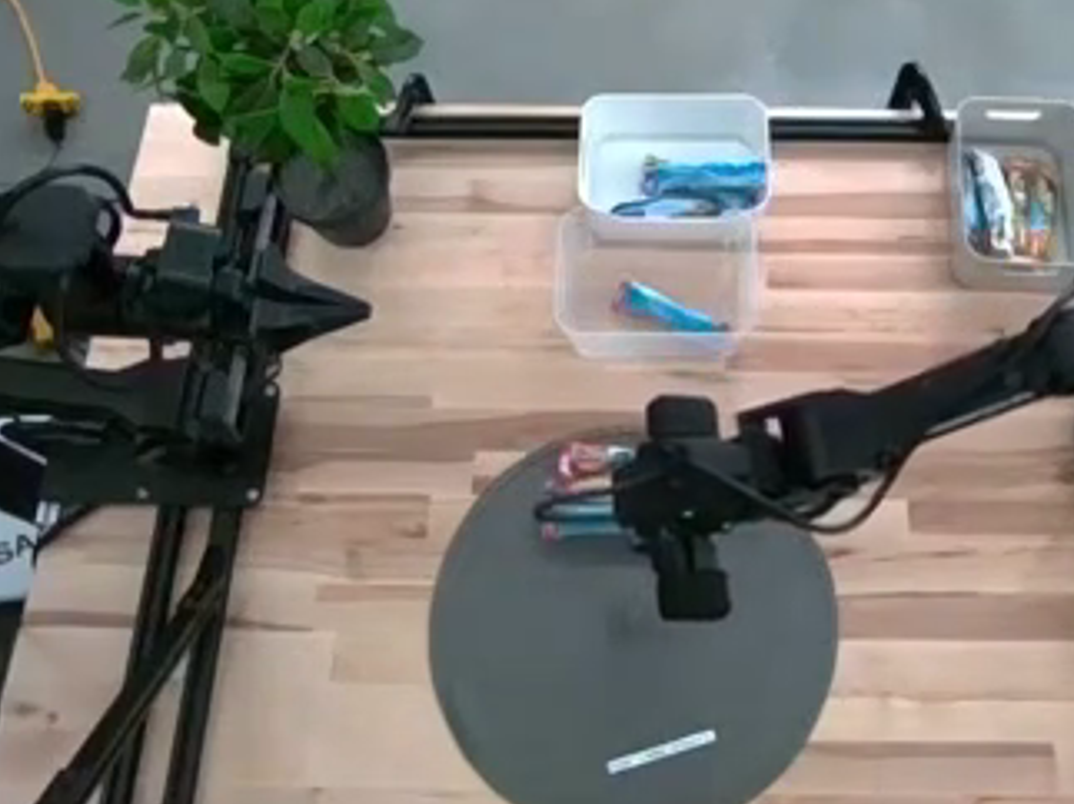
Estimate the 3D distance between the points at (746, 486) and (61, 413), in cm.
58.3
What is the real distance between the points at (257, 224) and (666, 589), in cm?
41.8
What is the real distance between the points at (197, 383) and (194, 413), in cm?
2.0
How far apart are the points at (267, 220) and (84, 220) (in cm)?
13.1
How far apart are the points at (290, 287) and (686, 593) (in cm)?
38.6
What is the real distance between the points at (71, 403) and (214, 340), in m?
0.27
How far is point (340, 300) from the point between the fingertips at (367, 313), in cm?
2.0
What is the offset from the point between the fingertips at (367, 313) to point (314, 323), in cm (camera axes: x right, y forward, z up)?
-3.1, -1.8, -0.6
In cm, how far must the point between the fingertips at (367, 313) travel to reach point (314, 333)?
3.9
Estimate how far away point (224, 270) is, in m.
0.70
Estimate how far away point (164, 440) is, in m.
0.91
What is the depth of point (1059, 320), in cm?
67.8
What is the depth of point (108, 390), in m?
0.90
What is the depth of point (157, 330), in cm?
69.9
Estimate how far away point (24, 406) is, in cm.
87.8
